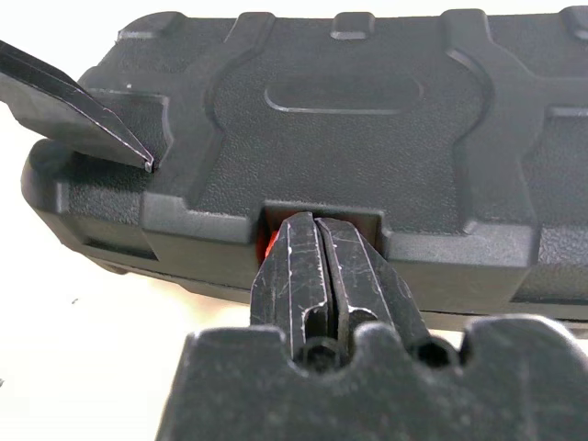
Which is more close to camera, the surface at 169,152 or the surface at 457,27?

surface at 169,152

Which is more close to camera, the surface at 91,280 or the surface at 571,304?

surface at 571,304

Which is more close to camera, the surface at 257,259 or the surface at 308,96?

surface at 257,259

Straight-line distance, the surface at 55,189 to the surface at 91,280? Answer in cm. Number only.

6.0

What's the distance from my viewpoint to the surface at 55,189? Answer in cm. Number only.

13.0

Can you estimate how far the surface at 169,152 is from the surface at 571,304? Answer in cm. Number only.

13.6

